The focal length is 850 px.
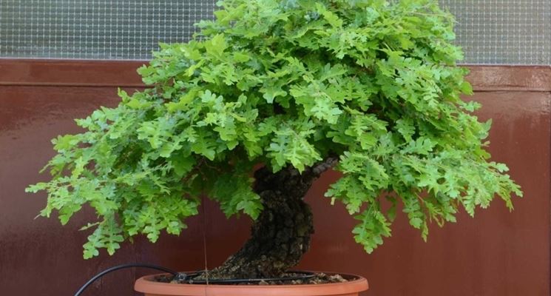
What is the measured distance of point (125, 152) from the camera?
2.48 metres

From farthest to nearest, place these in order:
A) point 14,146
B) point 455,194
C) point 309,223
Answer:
point 14,146
point 309,223
point 455,194

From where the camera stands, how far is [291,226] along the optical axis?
8.79ft

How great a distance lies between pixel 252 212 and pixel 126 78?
1.10 metres

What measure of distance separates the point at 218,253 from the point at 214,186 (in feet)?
2.63

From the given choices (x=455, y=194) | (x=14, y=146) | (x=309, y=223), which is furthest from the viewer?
(x=14, y=146)

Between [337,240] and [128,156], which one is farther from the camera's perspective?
[337,240]

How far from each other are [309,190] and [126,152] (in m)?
0.97

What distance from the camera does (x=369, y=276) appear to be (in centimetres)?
330

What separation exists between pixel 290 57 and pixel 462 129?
1.81 feet

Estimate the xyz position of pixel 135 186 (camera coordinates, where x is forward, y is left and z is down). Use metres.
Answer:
(2.33, 0.38, 0.10)

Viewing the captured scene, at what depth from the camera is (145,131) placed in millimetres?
2230

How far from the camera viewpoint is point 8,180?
3.20 meters

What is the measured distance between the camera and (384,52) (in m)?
2.41

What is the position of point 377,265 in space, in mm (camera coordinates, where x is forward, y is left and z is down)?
(3301, -398, 457)

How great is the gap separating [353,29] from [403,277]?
1.31 metres

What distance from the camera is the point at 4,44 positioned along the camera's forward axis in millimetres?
3271

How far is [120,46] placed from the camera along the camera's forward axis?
10.8ft

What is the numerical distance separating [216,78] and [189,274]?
80 centimetres

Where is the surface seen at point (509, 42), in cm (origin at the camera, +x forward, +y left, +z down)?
(338, -93, -42)

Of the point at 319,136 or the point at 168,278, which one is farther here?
the point at 168,278

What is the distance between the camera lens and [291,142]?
2.22 meters

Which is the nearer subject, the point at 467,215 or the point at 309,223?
the point at 309,223
